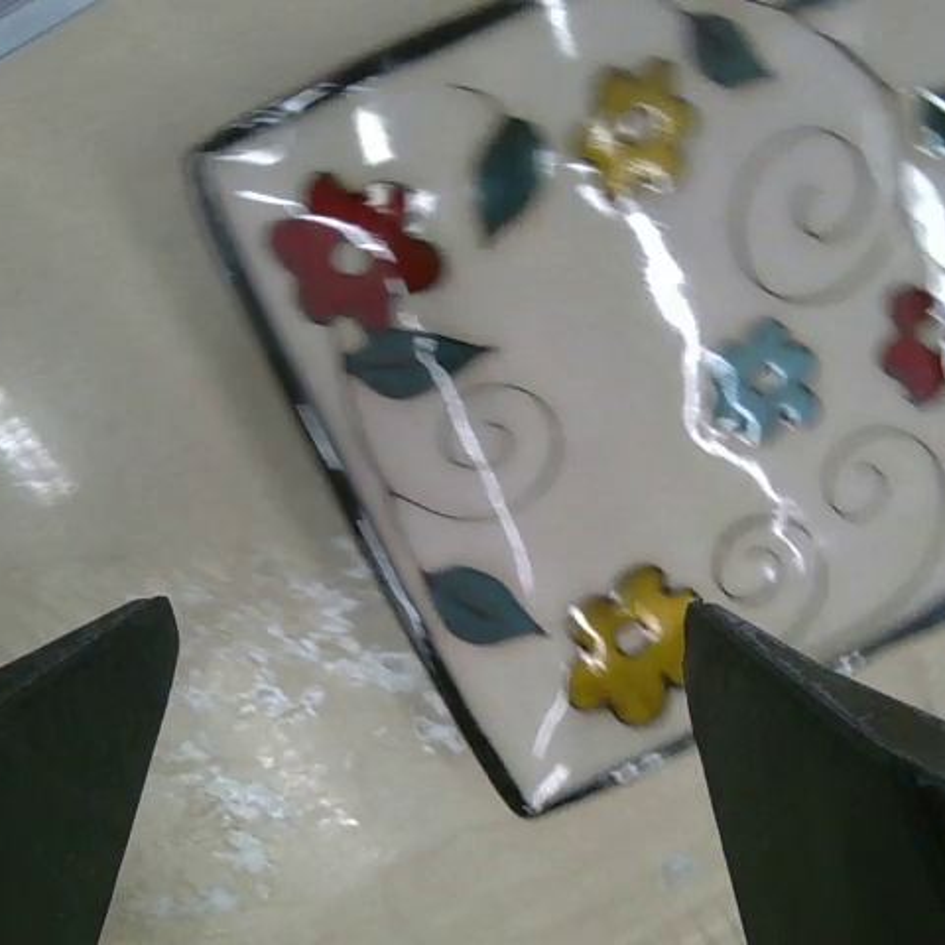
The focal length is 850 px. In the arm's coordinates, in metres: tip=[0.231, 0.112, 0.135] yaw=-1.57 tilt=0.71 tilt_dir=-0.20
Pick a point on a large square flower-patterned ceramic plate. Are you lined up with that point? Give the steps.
Large square flower-patterned ceramic plate: at (627, 237)
Going straight down, the gripper lands at: (387, 523)
Gap right in the image ≈ 0.065 m
Gap up in the image ≈ 0.076 m
Image right, in the arm's axes = (cos(yaw), sin(yaw)) = (cos(-1.57), sin(-1.57)) = (0.001, -1.000)
Image up, in the arm's axes = (-sin(yaw), cos(yaw)) = (1.000, 0.001)
Move = gap right * image right + gap up * image up = 0.065 * (0.001, -1.000) + 0.076 * (1.000, 0.001) = (0.076, -0.065) m
Goal = tip + move = (0.231, 0.112) + (0.076, -0.065) = (0.307, 0.047) m
Length of the move = sqrt(0.076^2 + (-0.065)^2) = 0.100 m
Lined up (within 0.02 m)? 0.100 >= 0.02, so no
